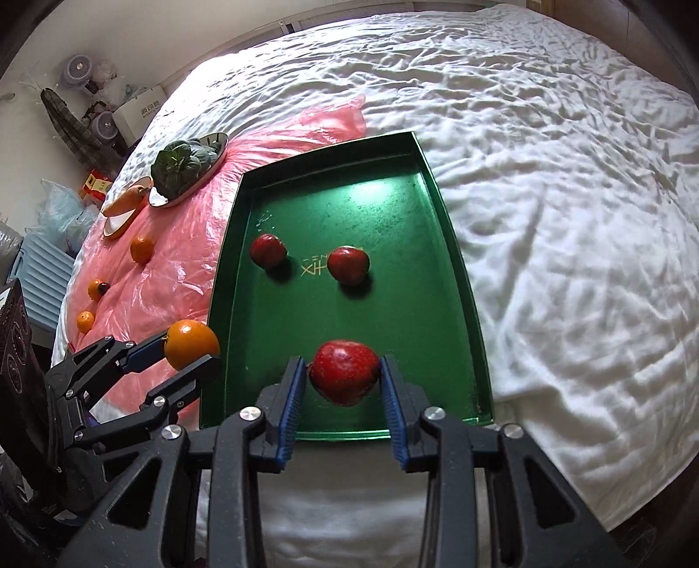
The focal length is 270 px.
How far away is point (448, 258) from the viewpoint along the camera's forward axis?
220mm

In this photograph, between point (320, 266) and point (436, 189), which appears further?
point (320, 266)

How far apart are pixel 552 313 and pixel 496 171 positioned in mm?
170

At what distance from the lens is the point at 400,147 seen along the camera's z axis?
0.922 ft

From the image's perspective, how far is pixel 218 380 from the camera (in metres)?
0.216

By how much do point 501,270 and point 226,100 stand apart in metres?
0.693

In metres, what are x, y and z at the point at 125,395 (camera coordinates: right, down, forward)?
(-0.268, 0.127, 0.234)

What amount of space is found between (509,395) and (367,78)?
54.4 centimetres

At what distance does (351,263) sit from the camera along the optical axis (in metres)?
0.212

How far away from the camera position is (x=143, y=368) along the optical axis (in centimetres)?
14.4

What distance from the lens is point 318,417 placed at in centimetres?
19.4

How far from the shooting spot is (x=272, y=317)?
241 millimetres

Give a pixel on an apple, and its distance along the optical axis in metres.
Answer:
(344, 365), 0.104 metres

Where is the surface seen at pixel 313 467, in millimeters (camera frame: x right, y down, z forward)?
(-22, 132, 172)

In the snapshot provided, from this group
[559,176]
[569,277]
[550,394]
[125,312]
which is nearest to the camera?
[550,394]

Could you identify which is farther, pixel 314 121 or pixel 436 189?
pixel 314 121

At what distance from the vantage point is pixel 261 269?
0.879ft

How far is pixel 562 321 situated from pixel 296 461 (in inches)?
9.26
